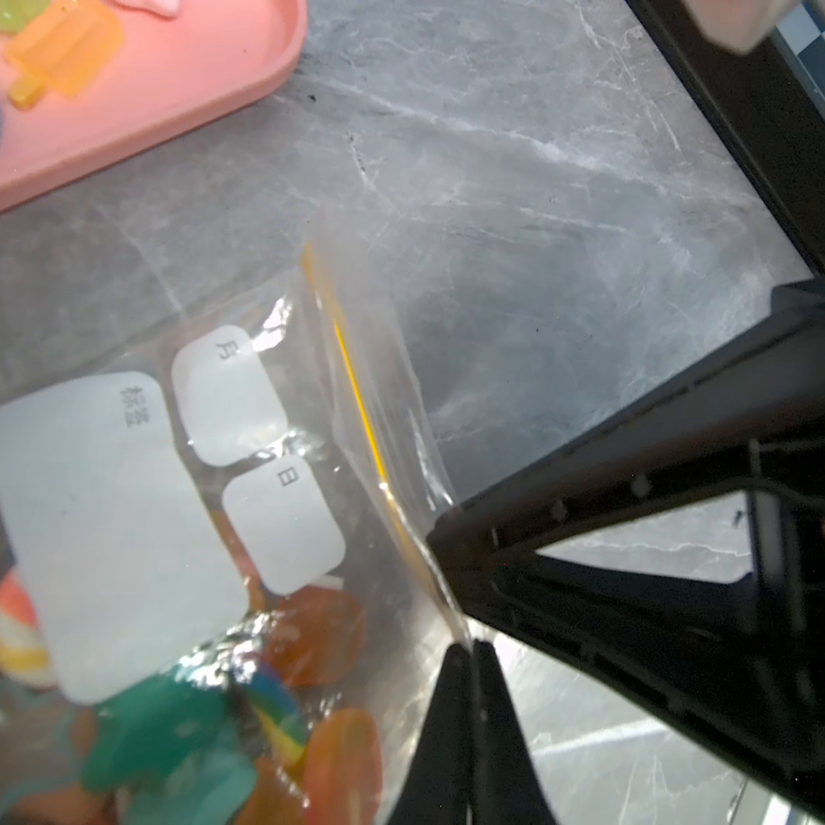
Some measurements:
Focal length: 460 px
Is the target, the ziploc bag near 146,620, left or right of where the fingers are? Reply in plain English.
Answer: The ziploc bag near 146,620 lies to the gripper's left.
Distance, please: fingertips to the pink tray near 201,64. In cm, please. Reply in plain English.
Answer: From the fingertips, the distance to the pink tray near 201,64 comes to 16.8 cm.
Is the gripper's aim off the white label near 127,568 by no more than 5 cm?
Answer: nope
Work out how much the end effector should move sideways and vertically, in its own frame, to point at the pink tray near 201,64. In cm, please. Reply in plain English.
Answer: The alignment correction needed for the pink tray near 201,64 in the gripper frame is 7.9 cm to the left and 11.0 cm up.
